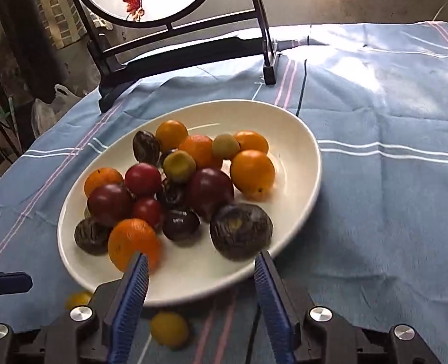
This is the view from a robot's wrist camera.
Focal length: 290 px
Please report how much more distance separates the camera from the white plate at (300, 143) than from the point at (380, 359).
Around 7.6 inches

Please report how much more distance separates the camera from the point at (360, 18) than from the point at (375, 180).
Around 26.6 inches

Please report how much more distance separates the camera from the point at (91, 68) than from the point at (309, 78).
Around 30.4 inches

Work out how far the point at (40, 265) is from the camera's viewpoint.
Around 10.3 inches

